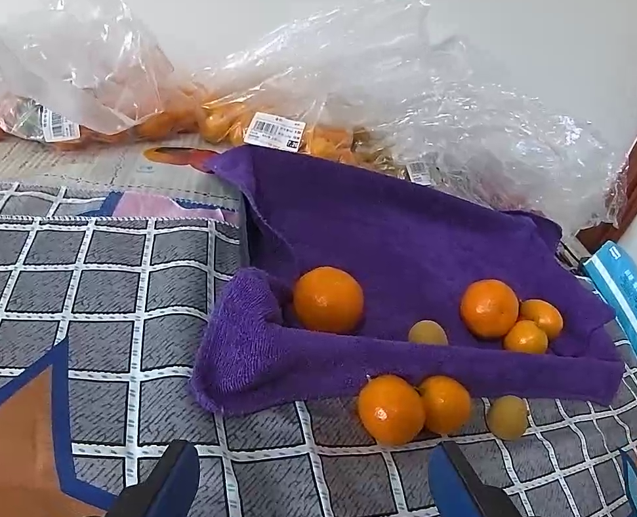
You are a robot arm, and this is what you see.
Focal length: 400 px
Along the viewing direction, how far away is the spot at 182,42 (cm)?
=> 39.9 cm
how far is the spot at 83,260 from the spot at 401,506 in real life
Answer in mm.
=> 223 mm
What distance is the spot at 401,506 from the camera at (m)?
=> 0.160 m
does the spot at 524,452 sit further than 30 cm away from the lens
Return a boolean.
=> false
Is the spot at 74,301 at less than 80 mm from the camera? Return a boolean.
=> false
